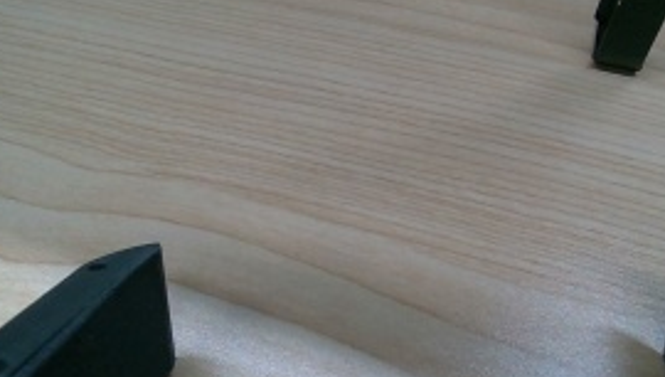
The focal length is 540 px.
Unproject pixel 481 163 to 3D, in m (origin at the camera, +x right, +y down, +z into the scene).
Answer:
(0.041, -0.007, 0.147)

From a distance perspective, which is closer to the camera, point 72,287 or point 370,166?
point 72,287

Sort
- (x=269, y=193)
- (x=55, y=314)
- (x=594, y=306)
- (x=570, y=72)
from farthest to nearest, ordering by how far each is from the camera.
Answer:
(x=570, y=72) > (x=269, y=193) > (x=594, y=306) > (x=55, y=314)

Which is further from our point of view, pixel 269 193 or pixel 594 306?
pixel 269 193

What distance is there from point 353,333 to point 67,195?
84mm

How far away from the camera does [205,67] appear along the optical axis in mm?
179

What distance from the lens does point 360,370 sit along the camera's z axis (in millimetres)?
110

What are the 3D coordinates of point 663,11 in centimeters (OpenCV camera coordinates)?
(9.7, -5.2, 15.3)

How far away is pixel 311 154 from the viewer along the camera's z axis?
15.2 cm

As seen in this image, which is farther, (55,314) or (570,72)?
(570,72)

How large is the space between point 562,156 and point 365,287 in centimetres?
7.0

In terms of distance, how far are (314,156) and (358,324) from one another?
5.3 centimetres

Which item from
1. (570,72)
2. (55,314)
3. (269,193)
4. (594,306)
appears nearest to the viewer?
(55,314)

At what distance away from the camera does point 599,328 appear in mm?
113

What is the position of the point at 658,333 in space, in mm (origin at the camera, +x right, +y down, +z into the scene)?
(72, 32, 111)

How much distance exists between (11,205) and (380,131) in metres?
0.100

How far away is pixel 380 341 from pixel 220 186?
6.1cm

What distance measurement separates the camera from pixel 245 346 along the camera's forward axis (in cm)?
11.5

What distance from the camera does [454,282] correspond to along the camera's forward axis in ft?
0.403

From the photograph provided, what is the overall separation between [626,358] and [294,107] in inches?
4.39

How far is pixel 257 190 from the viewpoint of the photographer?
0.144 metres

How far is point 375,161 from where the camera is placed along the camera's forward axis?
0.149 meters

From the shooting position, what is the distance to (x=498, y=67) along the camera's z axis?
6.87 inches
